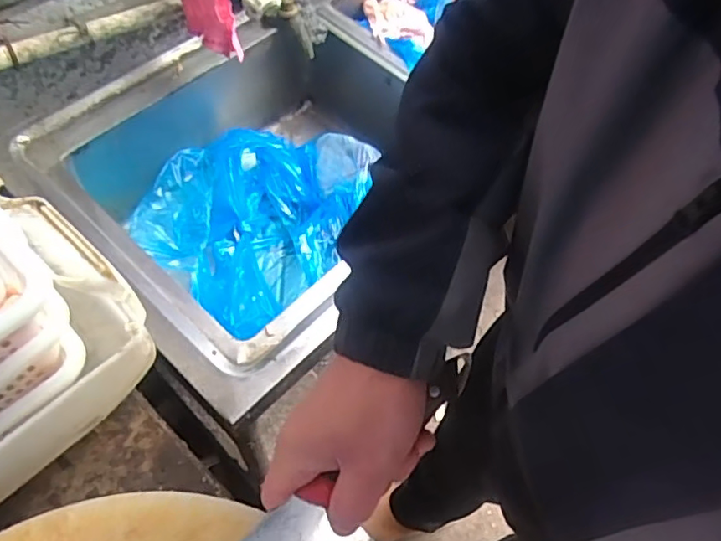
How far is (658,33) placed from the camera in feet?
0.711

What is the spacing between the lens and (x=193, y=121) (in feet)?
3.345

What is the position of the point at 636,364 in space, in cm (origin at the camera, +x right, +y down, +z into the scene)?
(12.0, 4.1, 24.6)

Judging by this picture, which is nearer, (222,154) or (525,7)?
(525,7)

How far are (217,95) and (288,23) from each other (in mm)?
409

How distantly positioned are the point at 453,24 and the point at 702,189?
0.605ft

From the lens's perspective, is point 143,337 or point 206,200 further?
point 206,200

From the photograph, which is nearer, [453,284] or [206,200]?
[453,284]

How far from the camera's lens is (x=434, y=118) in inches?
13.17

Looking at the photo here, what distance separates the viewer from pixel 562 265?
29.2cm

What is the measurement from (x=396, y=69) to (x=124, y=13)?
0.449m

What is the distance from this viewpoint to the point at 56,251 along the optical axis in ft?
1.755

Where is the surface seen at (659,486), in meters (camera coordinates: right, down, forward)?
(0.131, 0.095, 0.249)

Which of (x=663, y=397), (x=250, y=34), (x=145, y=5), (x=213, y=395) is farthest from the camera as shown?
(x=250, y=34)

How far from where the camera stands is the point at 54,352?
47.9cm

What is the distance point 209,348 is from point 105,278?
0.667 ft

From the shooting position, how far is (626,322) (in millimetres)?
244

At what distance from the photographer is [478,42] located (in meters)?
0.317

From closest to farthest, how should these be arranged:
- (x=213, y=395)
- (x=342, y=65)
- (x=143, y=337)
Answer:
(x=143, y=337) < (x=213, y=395) < (x=342, y=65)

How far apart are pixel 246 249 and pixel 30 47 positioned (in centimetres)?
39.8

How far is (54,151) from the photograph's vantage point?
0.819 m

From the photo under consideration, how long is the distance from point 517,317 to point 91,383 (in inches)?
13.22

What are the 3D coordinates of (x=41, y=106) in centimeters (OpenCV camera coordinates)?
(-46.9, -24.1, 83.5)
